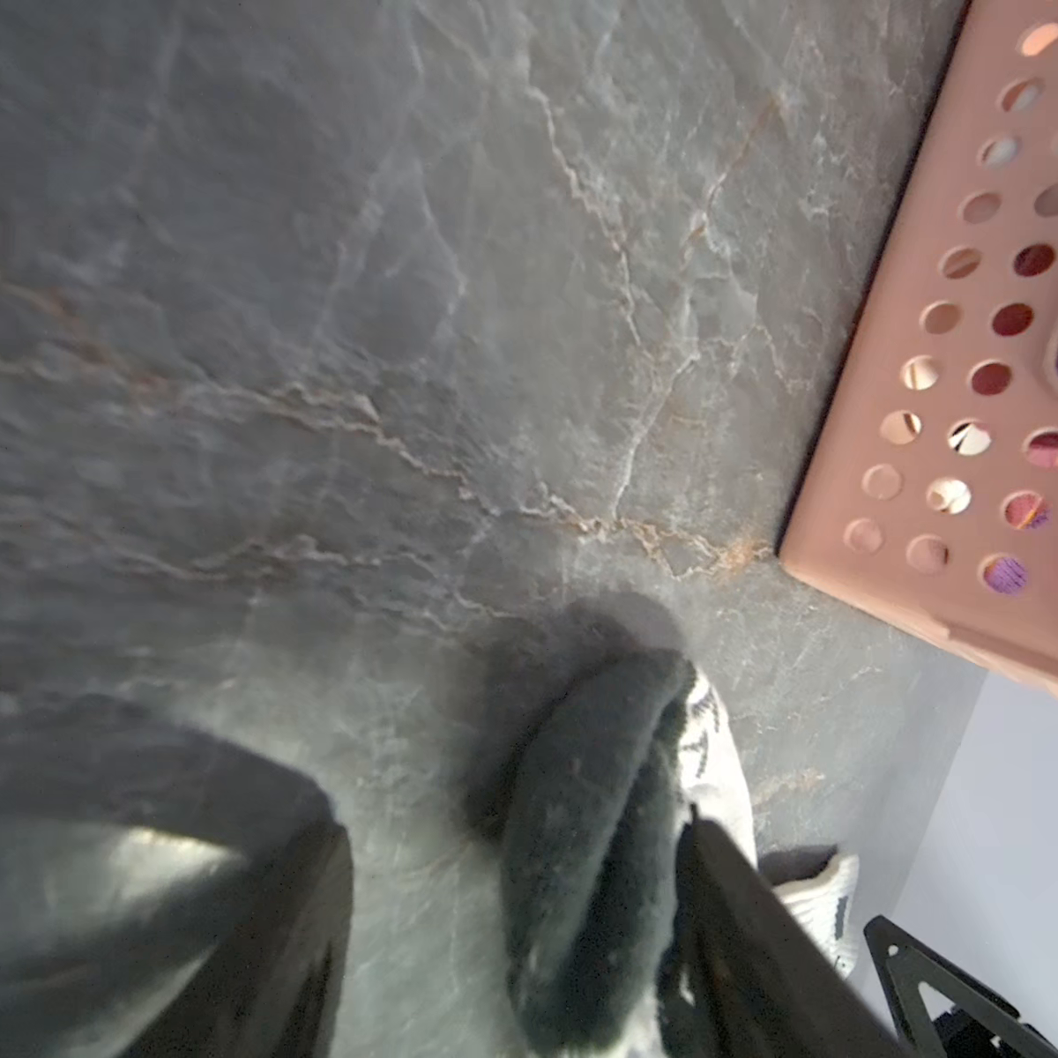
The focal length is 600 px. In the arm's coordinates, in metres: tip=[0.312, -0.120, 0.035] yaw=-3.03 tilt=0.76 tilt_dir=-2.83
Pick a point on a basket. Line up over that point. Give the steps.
Basket: pixel (957, 443)
Where the gripper would land: (430, 789)
Gap right in the image ≈ 0.138 m
Gap up in the image ≈ 0.046 m
Image right, in the arm's axes = (cos(yaw), sin(yaw)) = (cos(-3.03), sin(-3.03)) = (-0.994, -0.111)
Image up, in the arm's axes = (-sin(yaw), cos(yaw)) = (0.111, -0.994)
Move = gap right × image right + gap up × image up = 0.138 × (-0.994, -0.111) + 0.046 × (0.111, -0.994) = (-0.132, -0.061) m
Target = tip + move = (0.312, -0.120) + (-0.132, -0.061) = (0.180, -0.181) m
Distance to move = √((-0.132)² + (-0.061)²) = 0.145 m
Lined up before moving (within 0.02 m)? 0.145 ≥ 0.02, so no
